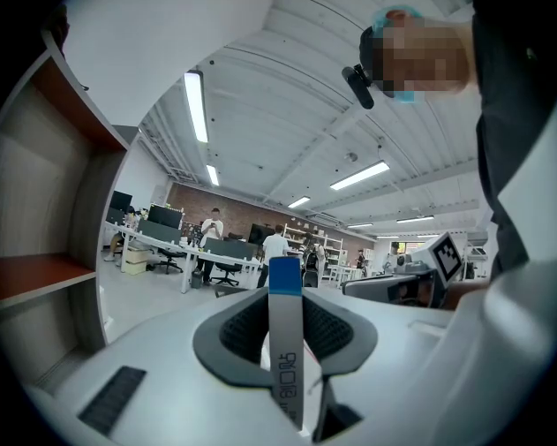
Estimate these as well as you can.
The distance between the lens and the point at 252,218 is 4831 millimetres.
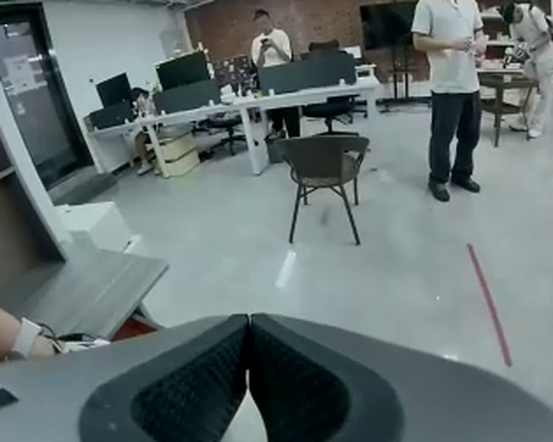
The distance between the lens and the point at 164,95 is 2417 millimetres.
